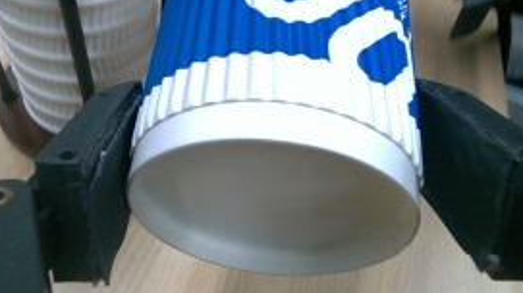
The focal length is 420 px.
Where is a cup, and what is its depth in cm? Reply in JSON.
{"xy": [275, 176], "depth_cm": 7.2}
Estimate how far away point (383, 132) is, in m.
0.069
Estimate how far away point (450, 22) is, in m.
0.382
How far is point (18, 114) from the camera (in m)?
0.236
